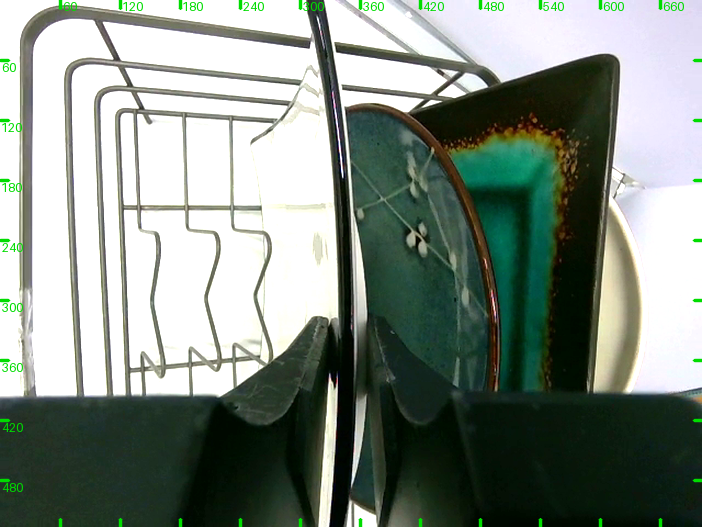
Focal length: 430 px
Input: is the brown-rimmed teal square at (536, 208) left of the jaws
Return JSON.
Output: {"estimate": false}
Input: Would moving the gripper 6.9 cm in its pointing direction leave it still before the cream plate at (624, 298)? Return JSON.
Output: {"estimate": false}
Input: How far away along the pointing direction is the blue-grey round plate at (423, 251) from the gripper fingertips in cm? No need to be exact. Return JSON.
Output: {"estimate_cm": 5}
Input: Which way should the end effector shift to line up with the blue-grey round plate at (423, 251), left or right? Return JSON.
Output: {"estimate": "right"}
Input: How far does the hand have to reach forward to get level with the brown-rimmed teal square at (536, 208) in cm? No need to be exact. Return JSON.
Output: {"estimate_cm": 5}
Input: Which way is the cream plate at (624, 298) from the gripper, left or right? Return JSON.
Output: {"estimate": "right"}
